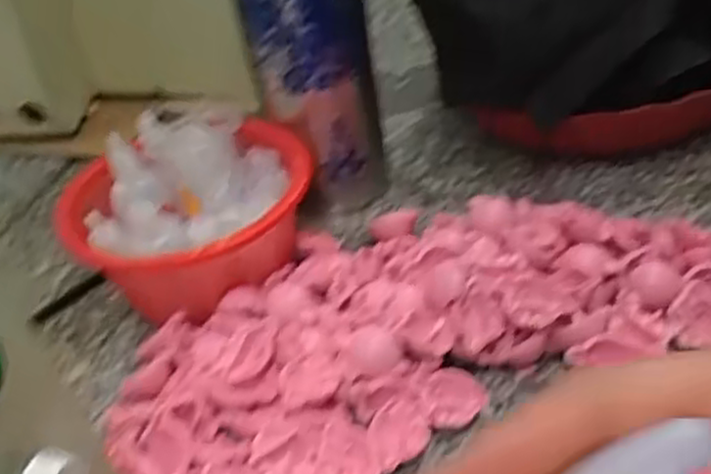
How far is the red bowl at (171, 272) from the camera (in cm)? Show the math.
Endpoints: (53, 219), (296, 219)
True size ≈ 14.8 cm
Size in pixels = 296 - 53 = 243 px
Focal length ≈ 780 px
Depth = focal length · true size / size in pixels = 780 · 14.8 / 243 = 47.5 cm
